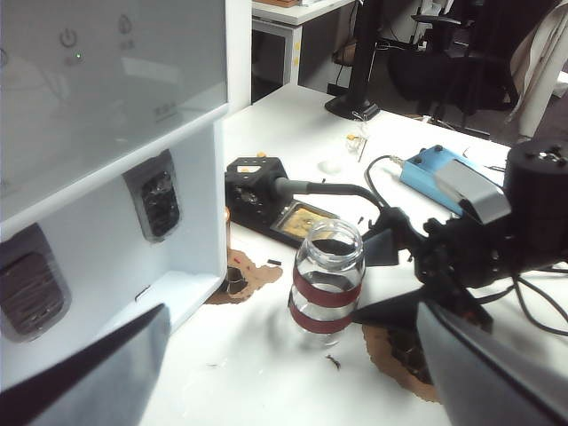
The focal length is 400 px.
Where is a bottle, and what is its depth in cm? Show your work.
Location: (327, 284)
Edges: (292, 276), (360, 290)
Size in pixels = √((360 − 292)² + (290 − 276)²) = 69 px
Real size ≈ 6.0 cm
Distance = focal length × real size / size in pixels = 400 × 6.0 / 69 = 34.8 cm
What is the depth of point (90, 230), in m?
0.31
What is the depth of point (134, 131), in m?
0.24
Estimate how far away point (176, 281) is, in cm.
43.0
